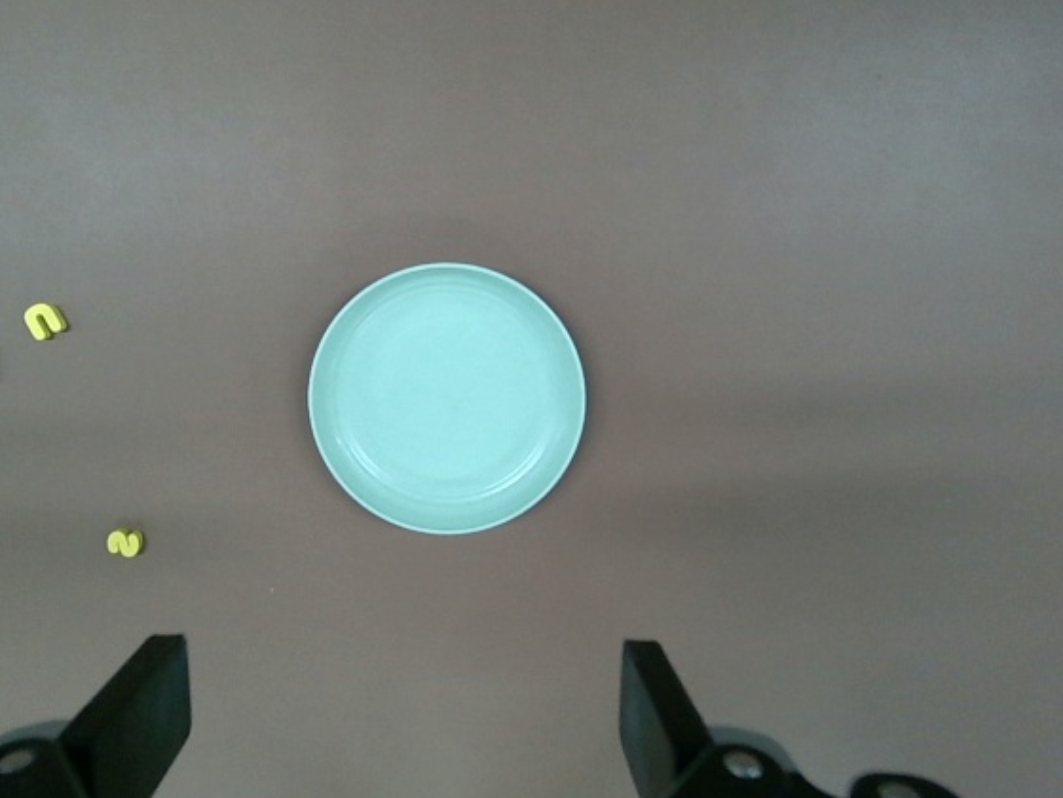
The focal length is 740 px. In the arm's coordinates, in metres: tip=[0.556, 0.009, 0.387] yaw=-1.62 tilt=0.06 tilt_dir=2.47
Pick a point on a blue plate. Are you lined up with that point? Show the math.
Blue plate: pixel (445, 386)
Spot straight below the gripper: (458, 384)
Offset right in the image: about -0.010 m
Offset up in the image: about -0.001 m
Image right, in the arm's axes = (cos(yaw), sin(yaw)) = (cos(-1.62), sin(-1.62)) = (-0.049, -0.999)
Image up, in the arm's axes = (-sin(yaw), cos(yaw)) = (0.999, -0.049)
Move = offset right * image right + offset up * image up = -0.010 * (-0.049, -0.999) + (-0.001) * (0.999, -0.049) = (-0.001, 0.010) m
Goal = tip + move = (0.556, 0.009) + (-0.001, 0.010) = (0.555, 0.019) m
Length of the move = sqrt((-0.001)^2 + 0.010^2) = 0.010 m
Lined up (within 0.02 m)? 0.010 < 0.02, so yes
